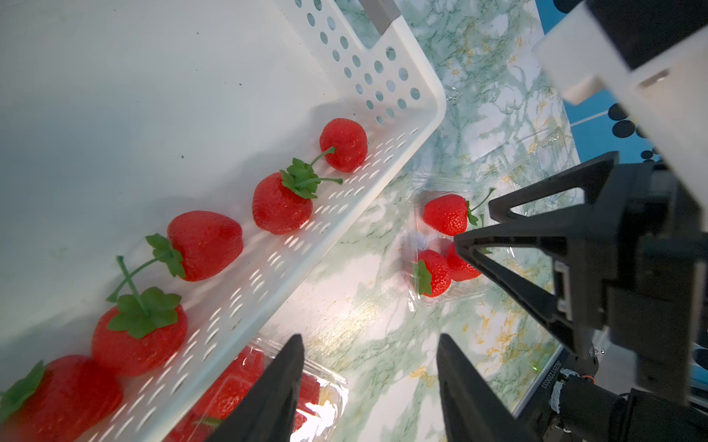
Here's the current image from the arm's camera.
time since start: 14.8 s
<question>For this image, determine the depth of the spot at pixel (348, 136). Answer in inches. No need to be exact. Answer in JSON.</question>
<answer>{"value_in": 8}</answer>
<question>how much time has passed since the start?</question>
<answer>14.8 seconds</answer>
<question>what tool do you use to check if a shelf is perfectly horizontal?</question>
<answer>a spirit level</answer>
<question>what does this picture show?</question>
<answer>a white basket with strawberries in it sits on a marbled surface, with clear containers of more strawberries nearby and black robot grippers in view.</answer>
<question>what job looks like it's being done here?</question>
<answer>it looks like strawberries are being moved between a basket and clear containers.</answer>
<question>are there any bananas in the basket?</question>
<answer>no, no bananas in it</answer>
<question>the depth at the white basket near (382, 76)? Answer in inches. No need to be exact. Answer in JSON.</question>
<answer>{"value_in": 7}</answer>
